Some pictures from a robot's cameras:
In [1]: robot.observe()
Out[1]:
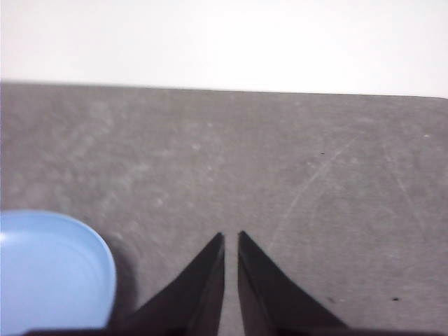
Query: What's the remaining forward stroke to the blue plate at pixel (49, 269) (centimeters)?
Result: 11.1 centimetres
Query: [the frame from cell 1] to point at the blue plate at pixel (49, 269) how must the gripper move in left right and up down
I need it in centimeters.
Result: left 15.0 centimetres, down 10.2 centimetres
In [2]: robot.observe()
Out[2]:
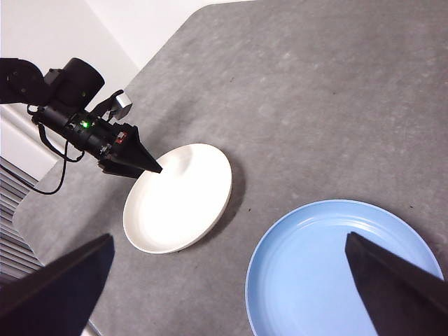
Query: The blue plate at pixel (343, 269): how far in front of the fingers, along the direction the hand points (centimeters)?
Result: 18.3 centimetres
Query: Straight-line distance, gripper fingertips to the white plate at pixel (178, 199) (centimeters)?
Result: 40.2 centimetres
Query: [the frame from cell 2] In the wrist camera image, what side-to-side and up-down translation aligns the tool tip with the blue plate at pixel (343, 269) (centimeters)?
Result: right 12.6 centimetres, down 16.2 centimetres
